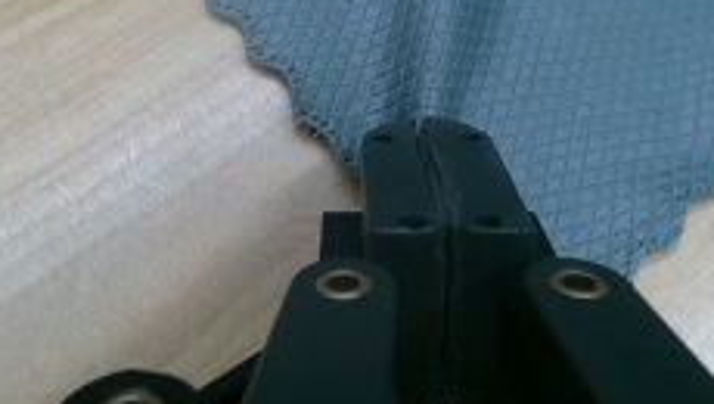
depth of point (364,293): 7.0 centimetres
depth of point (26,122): 11.5 centimetres
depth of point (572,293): 7.0 centimetres
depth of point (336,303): 6.9 centimetres
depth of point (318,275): 7.3 centimetres
